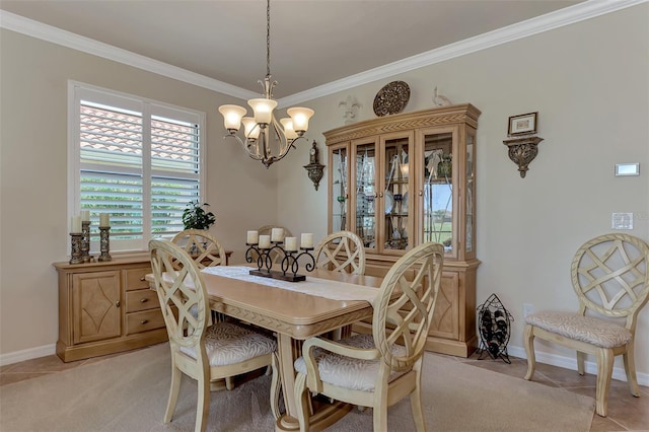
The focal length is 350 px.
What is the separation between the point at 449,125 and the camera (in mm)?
3025

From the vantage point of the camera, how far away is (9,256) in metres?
2.83

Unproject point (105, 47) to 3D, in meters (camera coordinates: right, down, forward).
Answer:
(-2.01, -1.56, 3.26)

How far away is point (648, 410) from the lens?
214 cm

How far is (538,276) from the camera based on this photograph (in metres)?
2.88

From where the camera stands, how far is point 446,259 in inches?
120

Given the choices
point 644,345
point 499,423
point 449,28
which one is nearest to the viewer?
point 499,423

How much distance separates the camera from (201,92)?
13.2 ft

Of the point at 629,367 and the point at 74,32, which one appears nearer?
the point at 629,367

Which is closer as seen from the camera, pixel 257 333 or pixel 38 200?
pixel 257 333

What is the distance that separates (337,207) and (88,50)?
108 inches

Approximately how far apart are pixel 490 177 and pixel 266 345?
237 centimetres

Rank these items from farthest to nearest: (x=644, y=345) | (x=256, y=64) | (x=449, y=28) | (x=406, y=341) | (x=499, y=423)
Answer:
(x=256, y=64)
(x=449, y=28)
(x=644, y=345)
(x=499, y=423)
(x=406, y=341)

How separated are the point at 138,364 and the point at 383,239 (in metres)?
2.34

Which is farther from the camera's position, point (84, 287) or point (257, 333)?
point (84, 287)

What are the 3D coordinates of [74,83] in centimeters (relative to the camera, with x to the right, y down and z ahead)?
(-221, -117, 313)

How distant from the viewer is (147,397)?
2.29 m

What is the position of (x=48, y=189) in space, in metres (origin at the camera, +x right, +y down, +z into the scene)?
(-2.35, -0.23, 3.00)

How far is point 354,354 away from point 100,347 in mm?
2508

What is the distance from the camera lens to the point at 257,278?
7.59 ft

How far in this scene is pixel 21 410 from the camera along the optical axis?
2.13m

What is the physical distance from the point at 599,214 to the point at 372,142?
6.33ft

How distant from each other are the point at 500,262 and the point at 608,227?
80cm
